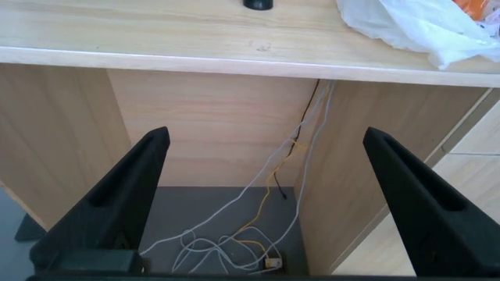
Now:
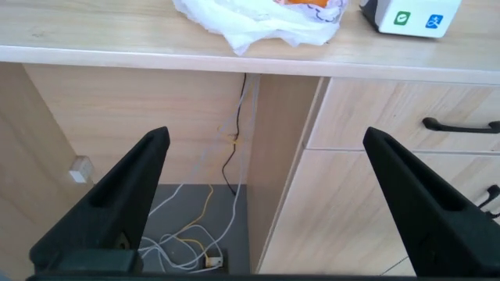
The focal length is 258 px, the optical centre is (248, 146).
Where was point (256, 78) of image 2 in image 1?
[331, 84]
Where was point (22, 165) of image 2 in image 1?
[104, 168]
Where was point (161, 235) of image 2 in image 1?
[219, 236]
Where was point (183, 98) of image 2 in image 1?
[253, 104]
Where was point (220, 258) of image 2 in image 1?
[279, 260]
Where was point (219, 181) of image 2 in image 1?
[272, 184]
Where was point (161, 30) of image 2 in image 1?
[354, 46]
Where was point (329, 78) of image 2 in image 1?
out of view
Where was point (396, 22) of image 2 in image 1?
out of view
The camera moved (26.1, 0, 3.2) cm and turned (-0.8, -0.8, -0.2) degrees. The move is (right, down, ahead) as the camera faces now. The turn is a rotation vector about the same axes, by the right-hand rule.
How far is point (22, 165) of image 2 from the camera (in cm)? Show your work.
In image 1: (104, 168)
Lens distortion: small
With the camera's turn undone = (104, 168) rotated by (0.8, 0.8, 0.2) degrees = (109, 164)
Parallax in x = 109 − 22 = 87 px
Pixels from centre = 109 − 248 = -139 px
Depth = (focal length × move right − pixels from centre × move ahead) ÷ parallax = (258 × 26.1 − (-139) × 3.2) ÷ 87 = (6733.8 − (-444.8)) ÷ 87 = 7178.6 ÷ 87 = 82.5 cm
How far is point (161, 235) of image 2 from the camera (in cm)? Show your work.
In image 1: (219, 236)
Lens distortion: small
With the camera's turn undone = (219, 236) rotated by (0.8, 0.8, 0.2) degrees = (222, 232)
Parallax in x = 222 − 161 = 61 px
Pixels from centre = 222 − 248 = -26 px
Depth = (focal length × move right − pixels from centre × move ahead) ÷ parallax = (258 × 26.1 − (-26) × 3.2) ÷ 61 = (6733.8 − (-83.2)) ÷ 61 = 6817 ÷ 61 = 111.8 cm
